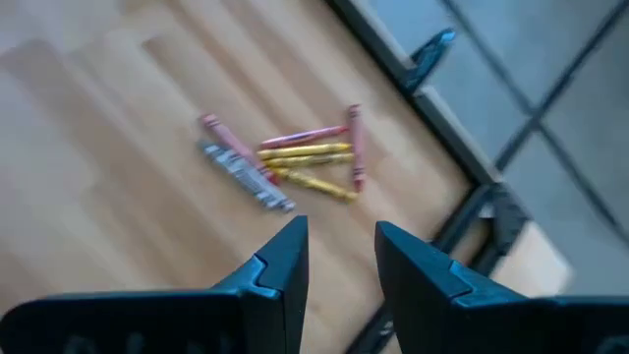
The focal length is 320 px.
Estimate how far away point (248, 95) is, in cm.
30.6
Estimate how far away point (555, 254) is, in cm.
41.1
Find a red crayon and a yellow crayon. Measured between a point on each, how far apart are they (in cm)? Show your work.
Red crayon: at (210, 122), depth ≈ 28.4 cm
Yellow crayon: at (296, 177), depth ≈ 30.3 cm
Gap in the image plane ≈ 9.0 cm
Depth gap = 30.3 - 28.4 = 1.9 cm
Straight-line distance = sqrt(gap in the image plane^2 + depth gap^2) = sqrt(9.0^2 + 1.9^2) = 9.2 cm
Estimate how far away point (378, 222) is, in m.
0.115
